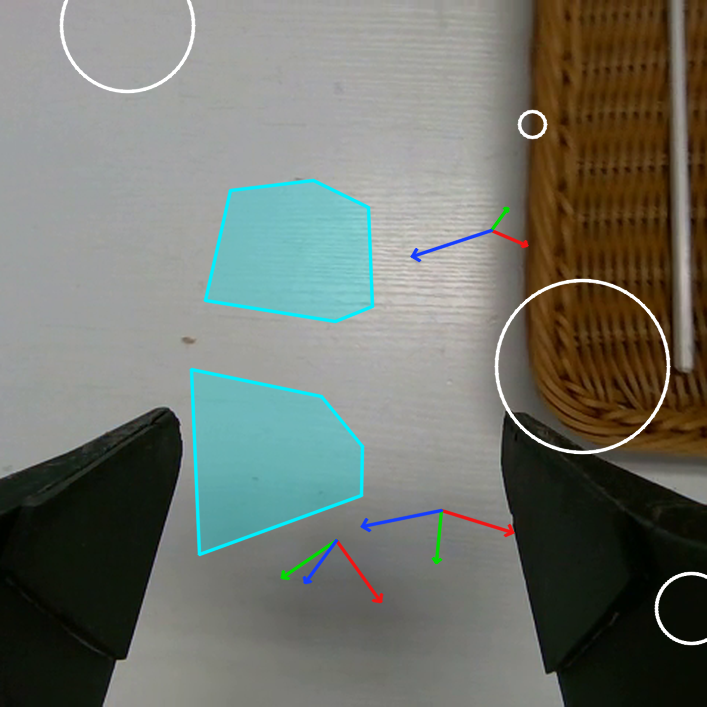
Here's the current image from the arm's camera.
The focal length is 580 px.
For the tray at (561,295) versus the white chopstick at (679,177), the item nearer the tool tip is the tray.
